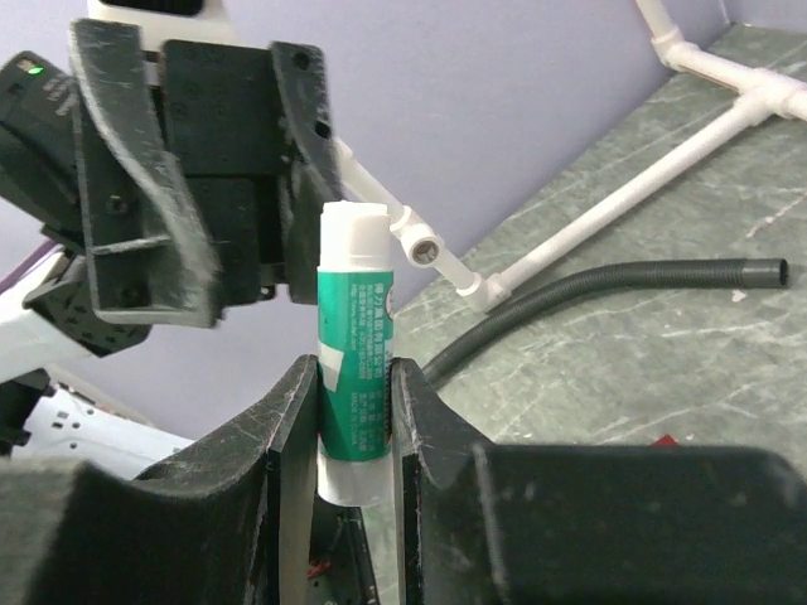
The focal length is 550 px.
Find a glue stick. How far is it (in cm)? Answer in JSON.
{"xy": [354, 466], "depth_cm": 13.9}
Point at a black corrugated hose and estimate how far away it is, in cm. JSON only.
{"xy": [738, 274], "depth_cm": 46.1}
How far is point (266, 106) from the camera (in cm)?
21.5
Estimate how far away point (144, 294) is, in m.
0.19
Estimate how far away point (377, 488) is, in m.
0.14
